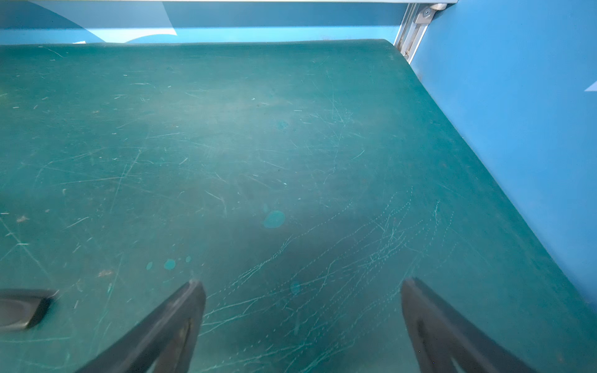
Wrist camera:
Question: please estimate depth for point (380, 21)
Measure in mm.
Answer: Roughly 398 mm.

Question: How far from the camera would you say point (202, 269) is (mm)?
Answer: 168 mm or so.

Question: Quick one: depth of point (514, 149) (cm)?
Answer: Its depth is about 25.2 cm.

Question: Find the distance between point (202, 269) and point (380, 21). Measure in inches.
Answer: About 18.8 in.

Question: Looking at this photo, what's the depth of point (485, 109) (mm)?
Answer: 283 mm.

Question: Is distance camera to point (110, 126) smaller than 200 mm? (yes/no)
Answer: No

